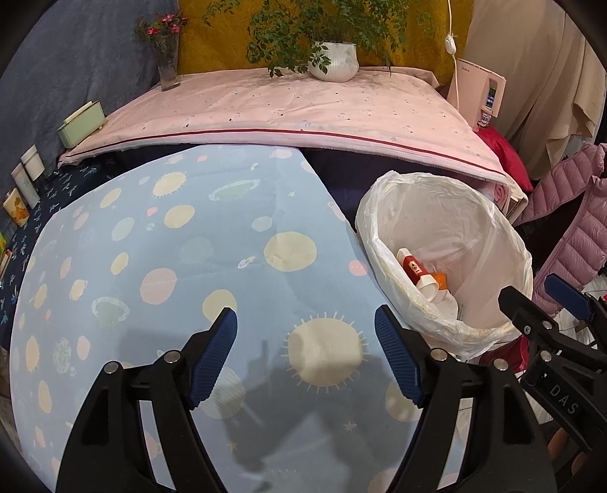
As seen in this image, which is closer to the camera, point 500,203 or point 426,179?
point 426,179

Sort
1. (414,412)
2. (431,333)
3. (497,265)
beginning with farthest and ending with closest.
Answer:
(497,265) → (431,333) → (414,412)

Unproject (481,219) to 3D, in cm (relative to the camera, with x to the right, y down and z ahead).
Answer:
(28.5, -4.2, 29.4)

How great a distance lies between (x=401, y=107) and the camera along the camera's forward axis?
473 millimetres

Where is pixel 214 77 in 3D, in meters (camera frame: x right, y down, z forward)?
(-0.390, -0.734, 0.766)

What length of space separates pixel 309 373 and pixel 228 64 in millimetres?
1238

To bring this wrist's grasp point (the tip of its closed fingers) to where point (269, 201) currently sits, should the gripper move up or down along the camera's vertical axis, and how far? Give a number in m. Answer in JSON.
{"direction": "up", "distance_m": 0.091}

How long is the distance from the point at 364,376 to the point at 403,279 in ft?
0.306

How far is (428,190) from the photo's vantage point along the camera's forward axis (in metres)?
0.319

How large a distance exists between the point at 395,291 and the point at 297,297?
90mm

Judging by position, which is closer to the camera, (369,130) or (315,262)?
(315,262)

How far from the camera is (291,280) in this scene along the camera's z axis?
22.2cm

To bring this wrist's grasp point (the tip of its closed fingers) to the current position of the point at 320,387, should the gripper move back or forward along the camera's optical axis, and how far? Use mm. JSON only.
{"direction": "forward", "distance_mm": 31}

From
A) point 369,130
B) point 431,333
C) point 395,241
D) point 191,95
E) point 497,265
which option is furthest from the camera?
point 191,95

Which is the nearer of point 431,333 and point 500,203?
point 431,333

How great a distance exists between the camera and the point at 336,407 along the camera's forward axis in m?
0.151

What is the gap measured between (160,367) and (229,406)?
127mm

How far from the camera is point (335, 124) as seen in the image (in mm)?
363

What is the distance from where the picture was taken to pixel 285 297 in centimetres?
21.1

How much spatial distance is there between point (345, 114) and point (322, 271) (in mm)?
340

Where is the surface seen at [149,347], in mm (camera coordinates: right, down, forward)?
(-151, 99, 174)

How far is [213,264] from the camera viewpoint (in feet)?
0.769

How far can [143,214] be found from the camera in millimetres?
287

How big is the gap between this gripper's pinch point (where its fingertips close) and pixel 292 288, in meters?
0.088

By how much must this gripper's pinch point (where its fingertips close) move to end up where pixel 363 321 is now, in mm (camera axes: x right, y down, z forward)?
(52, 32, 64)

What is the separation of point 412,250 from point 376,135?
22.4 centimetres

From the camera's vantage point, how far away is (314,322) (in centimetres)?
19.7
